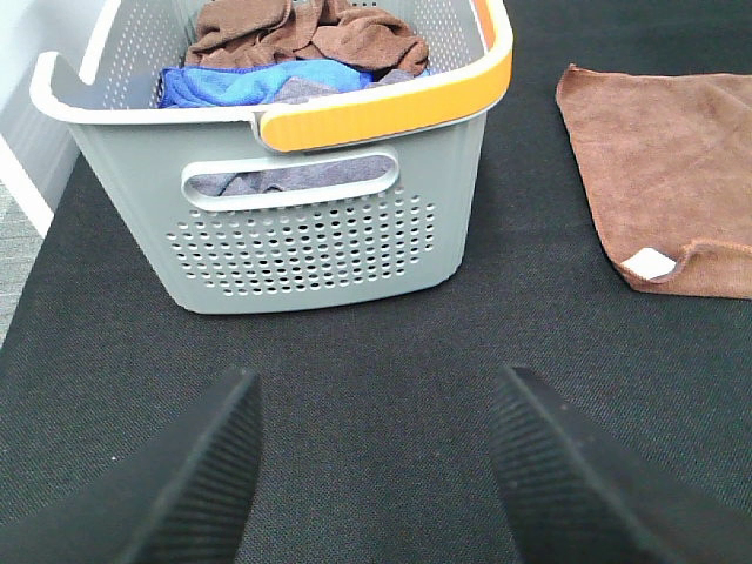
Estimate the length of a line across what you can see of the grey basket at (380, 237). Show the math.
True span ≈ 28.6 cm
Edges: (31, 91), (461, 259)
Apparent span = √((461 - 31)² + (259 - 91)²) = 462 px
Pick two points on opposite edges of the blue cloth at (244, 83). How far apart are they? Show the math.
True span ≈ 17.9 cm
Edges: (164, 88), (370, 77)
Apparent span = √((370 - 164)² + (88 - 77)²) = 206 px
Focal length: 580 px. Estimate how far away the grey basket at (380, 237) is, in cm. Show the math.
Distance = focal length × true span / apparent span = 580 × 28.6 / 462 = 35.9 cm
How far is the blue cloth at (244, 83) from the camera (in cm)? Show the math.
Distance = focal length × true span / apparent span = 580 × 17.9 / 206 = 50.4 cm
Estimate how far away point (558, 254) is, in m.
0.460
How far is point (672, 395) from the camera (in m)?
0.380
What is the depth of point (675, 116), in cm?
55.4
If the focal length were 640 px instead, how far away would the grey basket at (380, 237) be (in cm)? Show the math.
Distance = focal length × true span / apparent span = 640 × 28.6 / 462 = 39.6 cm
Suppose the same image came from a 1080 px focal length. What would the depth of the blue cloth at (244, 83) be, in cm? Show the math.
Distance = focal length × true span / apparent span = 1080 × 17.9 / 206 = 93.8 cm
